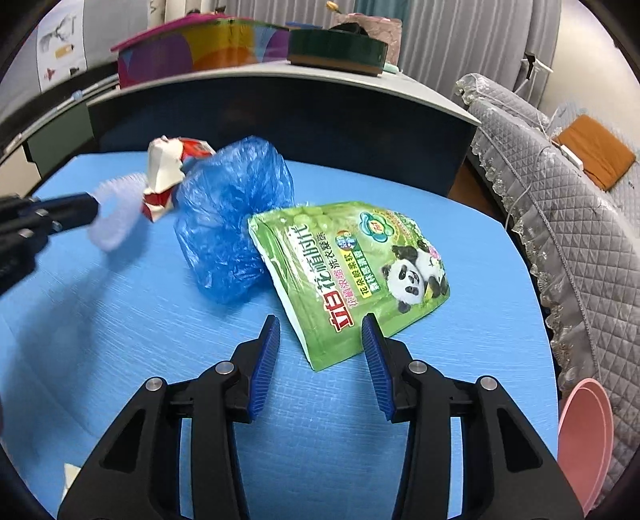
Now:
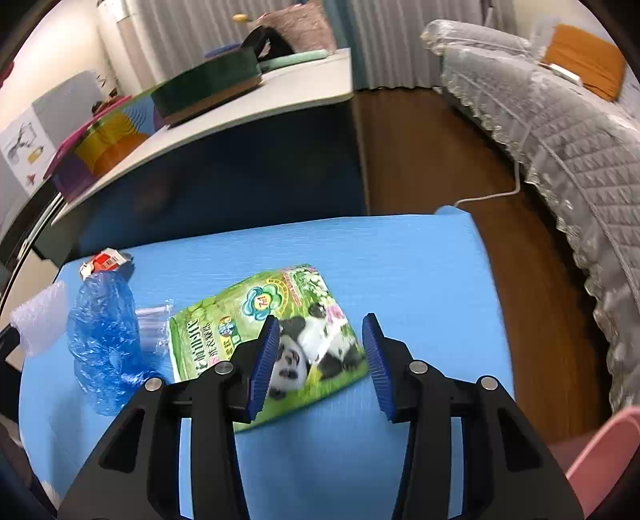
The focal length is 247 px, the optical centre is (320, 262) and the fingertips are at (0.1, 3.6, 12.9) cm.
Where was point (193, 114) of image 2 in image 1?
[318, 64]
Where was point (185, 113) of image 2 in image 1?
[312, 59]
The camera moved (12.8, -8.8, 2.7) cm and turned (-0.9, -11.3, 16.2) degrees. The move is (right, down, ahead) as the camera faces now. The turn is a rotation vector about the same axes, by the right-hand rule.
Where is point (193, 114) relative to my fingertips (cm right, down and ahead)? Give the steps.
In image 1: (318, 64)
Lens distortion: too large to triangulate
Depth ~ 20.8 cm
Right of the camera ~ -14.0 cm
Down from the camera ~ -16.3 cm
From the fingertips = (right, down, depth) - fingertips = (-14.0, -16.3, 20.8) - (0.1, 3.6, 12.9) = (-14.1, -19.9, 7.9) cm
Between the fingers? no
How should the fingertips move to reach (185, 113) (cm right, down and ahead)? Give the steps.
In image 1: (312, 59)
Lens distortion: too large to triangulate
Depth ~ 20.6 cm
Right of the camera ~ -15.1 cm
Down from the camera ~ -16.6 cm
From the fingertips = (right, down, depth) - fingertips = (-15.1, -16.6, 20.6) - (0.1, 3.6, 12.9) = (-15.2, -20.2, 7.7) cm
Between the fingers? no
